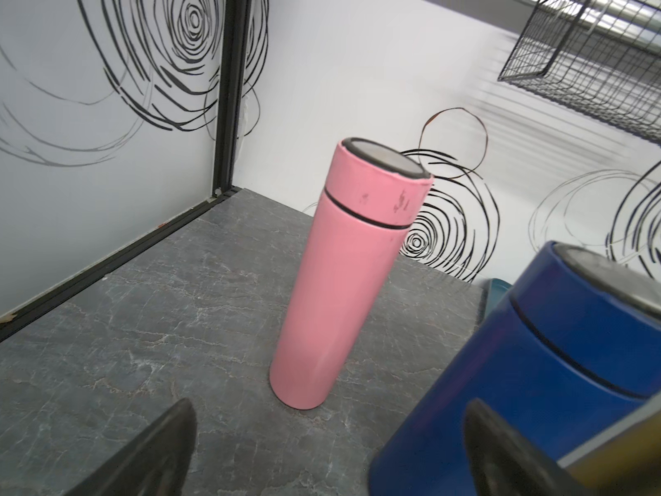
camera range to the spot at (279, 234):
48.5 cm.
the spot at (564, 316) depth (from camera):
11.2 cm.
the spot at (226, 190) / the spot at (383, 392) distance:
48.9 cm.
